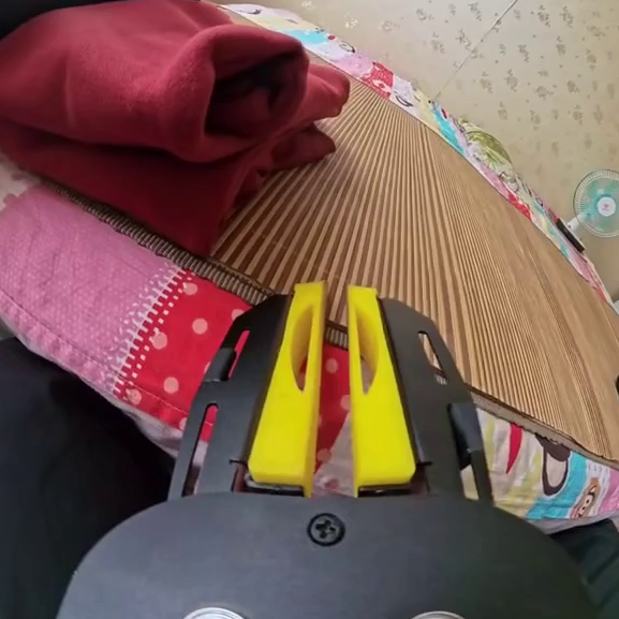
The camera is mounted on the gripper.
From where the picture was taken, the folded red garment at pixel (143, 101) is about 0.121 m away.
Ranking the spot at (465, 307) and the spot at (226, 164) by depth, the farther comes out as the spot at (465, 307).
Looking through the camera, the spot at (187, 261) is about 0.217 m away.
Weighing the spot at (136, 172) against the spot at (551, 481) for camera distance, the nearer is the spot at (136, 172).
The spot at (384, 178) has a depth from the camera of 0.460 m.
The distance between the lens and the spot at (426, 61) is 1.432 m.
